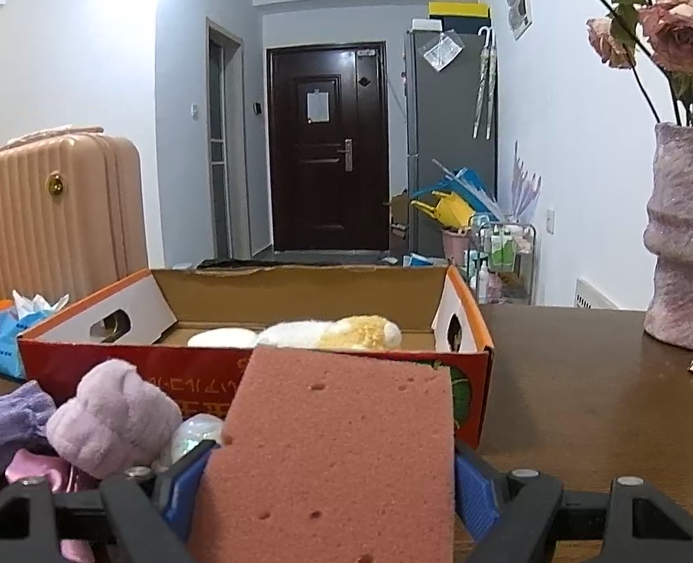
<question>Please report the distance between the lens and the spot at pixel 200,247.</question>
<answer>3.33 m.</answer>
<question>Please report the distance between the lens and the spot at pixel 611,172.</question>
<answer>1.16 m.</answer>
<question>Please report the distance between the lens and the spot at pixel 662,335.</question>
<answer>0.46 m.</answer>
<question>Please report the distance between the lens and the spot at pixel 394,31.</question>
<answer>4.29 m.</answer>
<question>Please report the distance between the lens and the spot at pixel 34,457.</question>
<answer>0.19 m.</answer>
